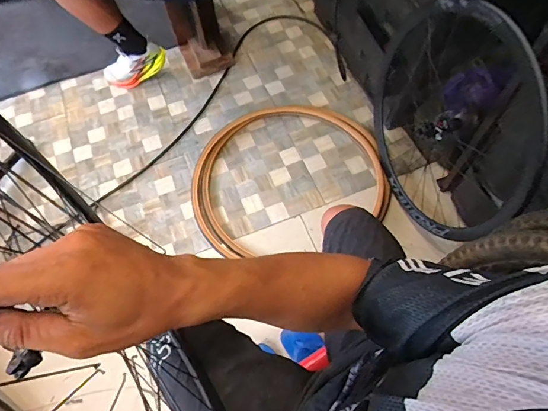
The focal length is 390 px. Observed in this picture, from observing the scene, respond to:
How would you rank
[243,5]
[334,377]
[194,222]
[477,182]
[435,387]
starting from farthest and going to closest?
[243,5], [194,222], [477,182], [334,377], [435,387]

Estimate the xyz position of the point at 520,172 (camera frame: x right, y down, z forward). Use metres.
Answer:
(0.580, -0.077, 0.924)

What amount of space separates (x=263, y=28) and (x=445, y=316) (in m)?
1.70

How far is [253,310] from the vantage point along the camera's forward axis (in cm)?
32.8

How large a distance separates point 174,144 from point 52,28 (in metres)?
1.03

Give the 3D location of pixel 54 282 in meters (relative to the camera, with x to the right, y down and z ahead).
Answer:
(-0.123, 0.043, 0.217)

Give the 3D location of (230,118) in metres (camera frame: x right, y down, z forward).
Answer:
(-0.169, -0.335, 1.507)

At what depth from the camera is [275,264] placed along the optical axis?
35.5 centimetres

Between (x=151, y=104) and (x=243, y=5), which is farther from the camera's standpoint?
(x=243, y=5)

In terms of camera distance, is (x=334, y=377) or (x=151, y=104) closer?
(x=334, y=377)

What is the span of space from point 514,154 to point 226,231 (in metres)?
0.82

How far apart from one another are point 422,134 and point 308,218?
0.44 meters

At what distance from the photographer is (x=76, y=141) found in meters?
1.51

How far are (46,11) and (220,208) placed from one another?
4.666ft

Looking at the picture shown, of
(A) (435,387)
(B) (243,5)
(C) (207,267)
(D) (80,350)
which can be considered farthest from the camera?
(B) (243,5)

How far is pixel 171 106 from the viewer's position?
5.037 feet

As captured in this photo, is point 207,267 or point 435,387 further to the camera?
point 207,267

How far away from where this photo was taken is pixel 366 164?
1355 mm

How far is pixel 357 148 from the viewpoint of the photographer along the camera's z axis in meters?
1.38

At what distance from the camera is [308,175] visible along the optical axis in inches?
53.58

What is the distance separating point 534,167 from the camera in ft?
2.90

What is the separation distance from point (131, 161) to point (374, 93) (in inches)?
35.83

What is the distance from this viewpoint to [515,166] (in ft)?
2.99
